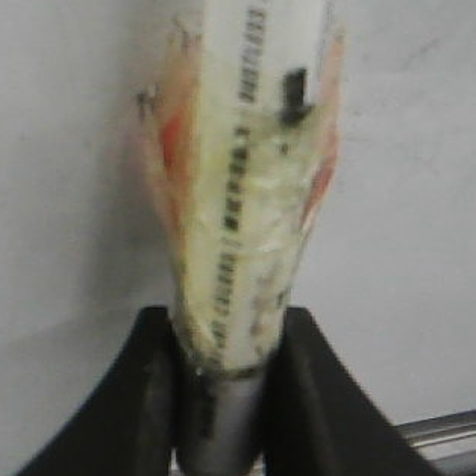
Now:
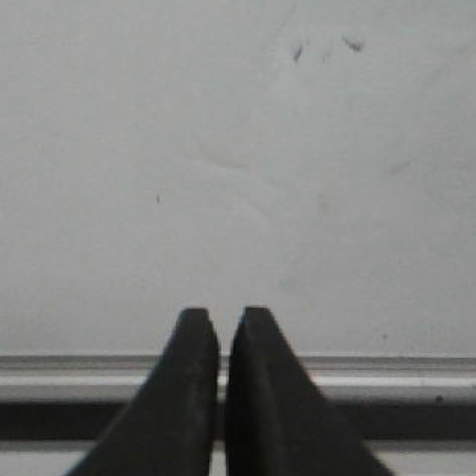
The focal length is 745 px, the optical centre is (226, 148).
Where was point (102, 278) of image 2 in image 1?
out of view
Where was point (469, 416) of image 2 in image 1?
out of view
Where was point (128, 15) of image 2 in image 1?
out of view
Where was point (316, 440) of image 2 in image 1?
on the gripper
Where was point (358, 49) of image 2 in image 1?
out of view
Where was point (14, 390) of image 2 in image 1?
out of view
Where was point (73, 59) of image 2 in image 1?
out of view
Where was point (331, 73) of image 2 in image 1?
out of view
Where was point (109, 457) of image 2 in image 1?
on the gripper
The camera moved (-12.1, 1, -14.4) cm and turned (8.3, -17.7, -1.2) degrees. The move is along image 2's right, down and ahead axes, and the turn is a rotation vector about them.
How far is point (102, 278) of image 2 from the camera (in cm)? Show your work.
In image 1: out of view, so can't triangulate
Depth by eye ≈ 25.8 cm
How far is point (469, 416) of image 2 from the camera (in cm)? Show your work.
In image 1: out of view, so can't triangulate
Depth by eye ≈ 29.1 cm
